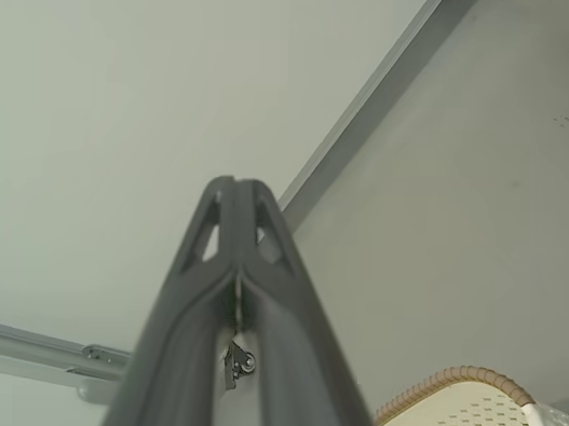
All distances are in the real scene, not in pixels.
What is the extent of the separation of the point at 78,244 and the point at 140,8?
15.88 inches

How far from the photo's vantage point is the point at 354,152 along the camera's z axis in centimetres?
84.3

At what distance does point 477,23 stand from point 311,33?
0.742 feet

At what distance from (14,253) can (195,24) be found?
0.478 metres

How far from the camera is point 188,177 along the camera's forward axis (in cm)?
80.2

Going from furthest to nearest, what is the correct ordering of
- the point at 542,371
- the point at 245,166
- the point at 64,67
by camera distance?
the point at 245,166
the point at 64,67
the point at 542,371

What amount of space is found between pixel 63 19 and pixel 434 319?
0.570 meters

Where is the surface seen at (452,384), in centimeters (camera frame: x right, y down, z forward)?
(12.3, 12.6, 42.7)

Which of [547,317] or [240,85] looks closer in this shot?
[547,317]

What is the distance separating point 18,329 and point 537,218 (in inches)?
32.12

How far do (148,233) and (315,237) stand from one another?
0.888ft

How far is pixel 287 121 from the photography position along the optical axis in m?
0.777

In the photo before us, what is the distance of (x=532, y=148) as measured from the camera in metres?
0.600

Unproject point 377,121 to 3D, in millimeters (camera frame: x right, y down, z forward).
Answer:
(140, -139, 813)

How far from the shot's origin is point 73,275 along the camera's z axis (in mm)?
875

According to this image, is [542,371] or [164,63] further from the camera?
[164,63]

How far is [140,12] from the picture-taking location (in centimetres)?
63.1

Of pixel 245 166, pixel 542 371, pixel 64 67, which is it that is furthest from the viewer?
pixel 245 166

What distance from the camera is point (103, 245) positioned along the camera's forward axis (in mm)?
850

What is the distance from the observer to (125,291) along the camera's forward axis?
925 millimetres

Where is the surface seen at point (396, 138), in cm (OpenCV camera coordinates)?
(16.3, -10.9, 78.9)

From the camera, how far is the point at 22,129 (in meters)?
0.694
